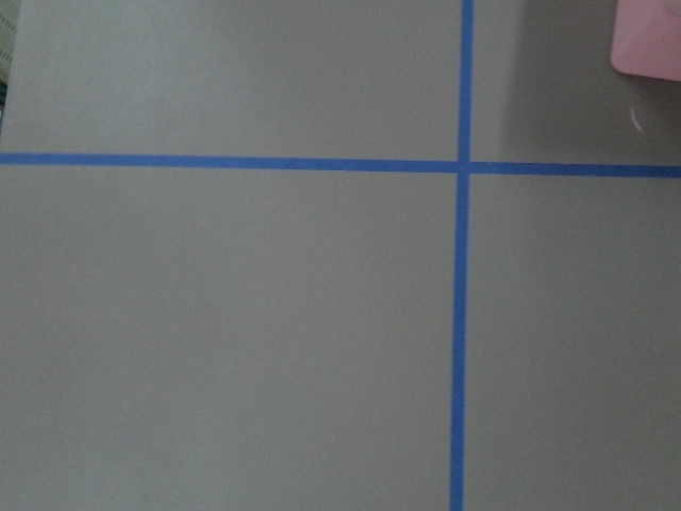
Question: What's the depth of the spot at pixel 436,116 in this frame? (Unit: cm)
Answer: Approximately 40.3 centimeters

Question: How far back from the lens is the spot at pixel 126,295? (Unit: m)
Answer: Approximately 0.396 meters

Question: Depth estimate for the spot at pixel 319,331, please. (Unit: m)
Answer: Approximately 0.386 meters

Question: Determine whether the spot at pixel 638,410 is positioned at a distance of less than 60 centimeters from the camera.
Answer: Yep

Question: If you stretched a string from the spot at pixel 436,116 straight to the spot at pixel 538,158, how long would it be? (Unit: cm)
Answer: Approximately 8.8 centimeters

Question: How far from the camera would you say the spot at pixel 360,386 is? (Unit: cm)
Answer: Approximately 37.9 centimeters

